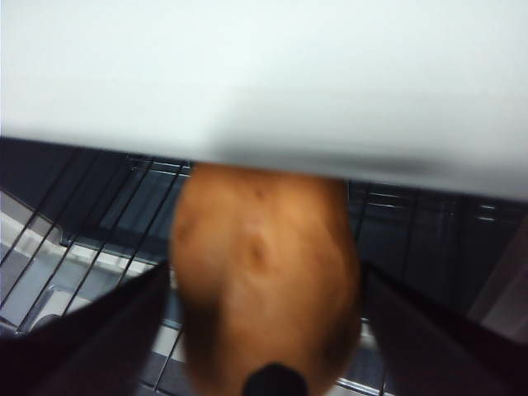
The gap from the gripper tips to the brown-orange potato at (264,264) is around 37 mm.
